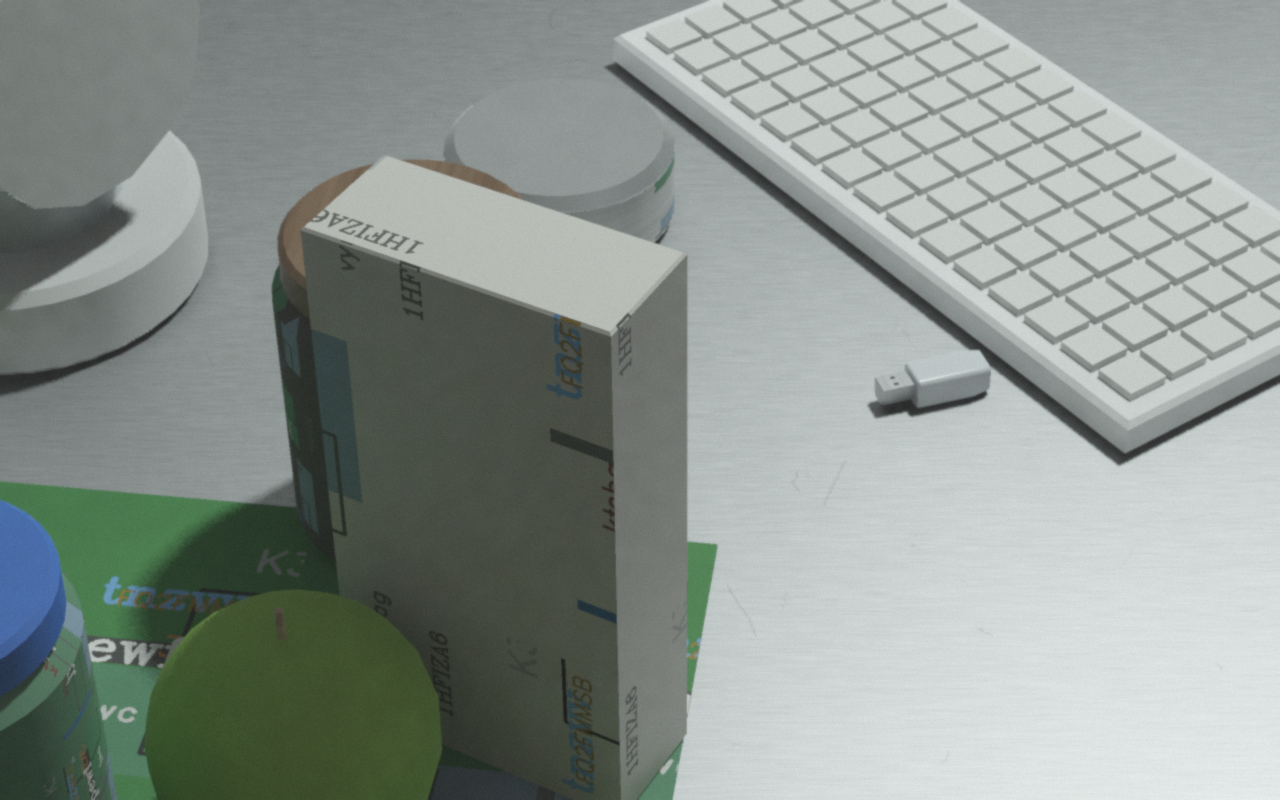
Checking: how far is the box seen at (511,466) from the can seen at (574,151) (cm)?

approx. 29.4 centimetres

What's the camera's distance to the can seen at (574,151) (cm)?

approx. 101.9 centimetres

Need depth of the keyboard seen at (993,194) from the camera. Report lengths in cm.

approx. 102.6 centimetres

Who's closer to the camera, the plug seen at (936,379) or the box seen at (511,466)?

the box

From the camera, how far is point (751,208) (cm)?

approx. 105.0 centimetres

